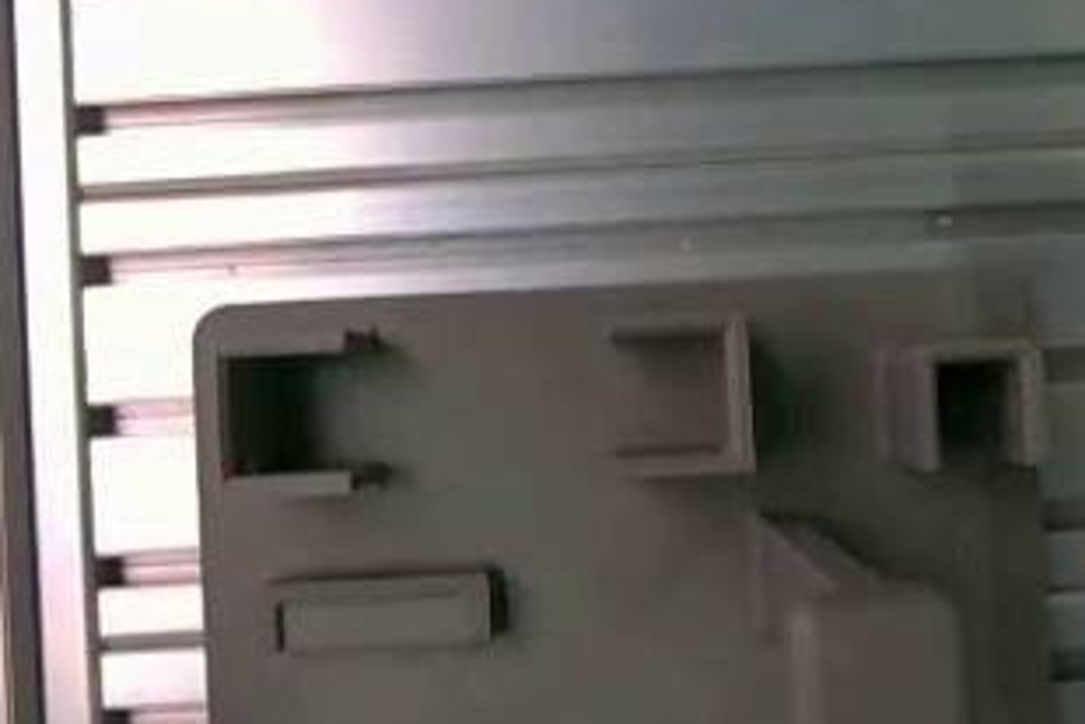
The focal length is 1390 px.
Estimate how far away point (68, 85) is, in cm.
36.8
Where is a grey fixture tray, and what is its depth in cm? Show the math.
Location: (575, 505)
Endpoints: (210, 662), (1052, 618)
Apparent size = √((1052 - 210)² + (662 - 618)²) = 843 px
Actual size ≈ 21.8 cm
Distance = focal length × actual size / apparent size = 1390 × 21.8 / 843 = 35.9 cm
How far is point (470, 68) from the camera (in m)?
0.37
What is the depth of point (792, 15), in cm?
37.1
